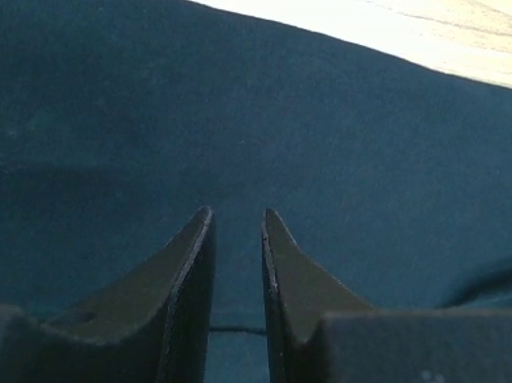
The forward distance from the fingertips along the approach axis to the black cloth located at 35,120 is 3.8 centimeters.
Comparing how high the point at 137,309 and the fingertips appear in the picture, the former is lower.
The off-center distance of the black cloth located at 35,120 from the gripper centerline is 6.8 centimeters left.
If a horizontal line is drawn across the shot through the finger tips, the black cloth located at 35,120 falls above it.
